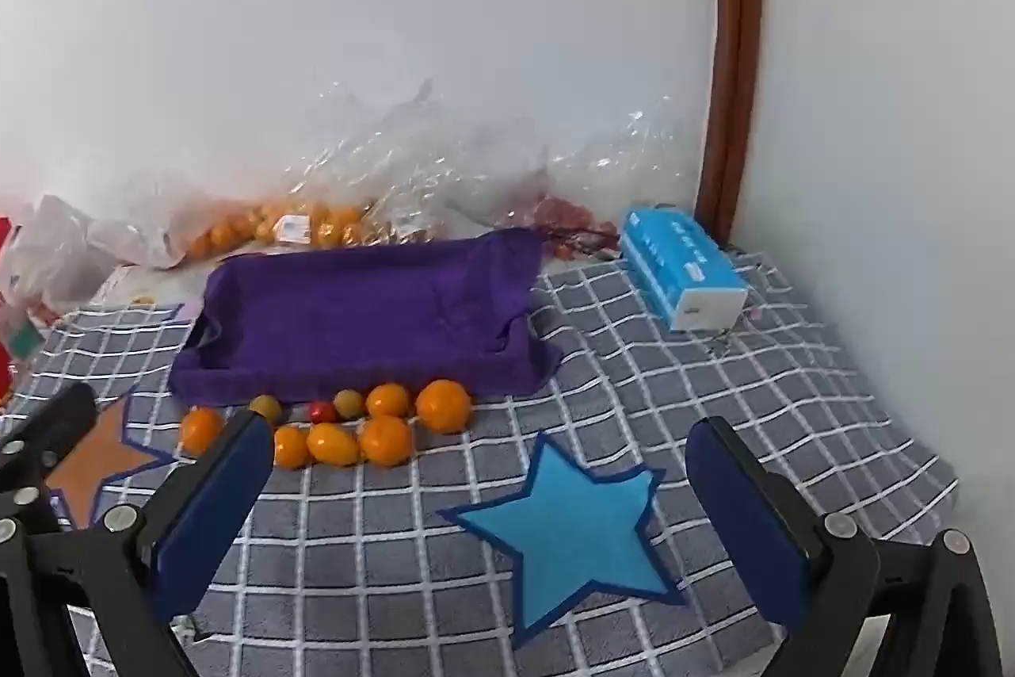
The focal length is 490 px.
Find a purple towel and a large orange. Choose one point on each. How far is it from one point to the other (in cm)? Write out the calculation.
Purple towel: at (318, 323), depth: about 50.1 cm
Large orange: at (445, 405), depth: about 37.3 cm
Gap in the image plane: about 15.5 cm
Depth gap = 50.1 - 37.3 = 12.8 cm
Straight-line distance = sqrt(gap in the image plane^2 + depth gap^2) = sqrt(15.5^2 + 12.8^2) = 20.1 cm
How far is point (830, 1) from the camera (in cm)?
41.5
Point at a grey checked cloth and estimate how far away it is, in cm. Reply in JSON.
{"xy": [352, 617], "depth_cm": 24.8}
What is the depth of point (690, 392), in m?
0.402
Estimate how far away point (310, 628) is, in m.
0.238
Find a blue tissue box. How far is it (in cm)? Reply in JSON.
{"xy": [683, 277], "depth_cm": 45.5}
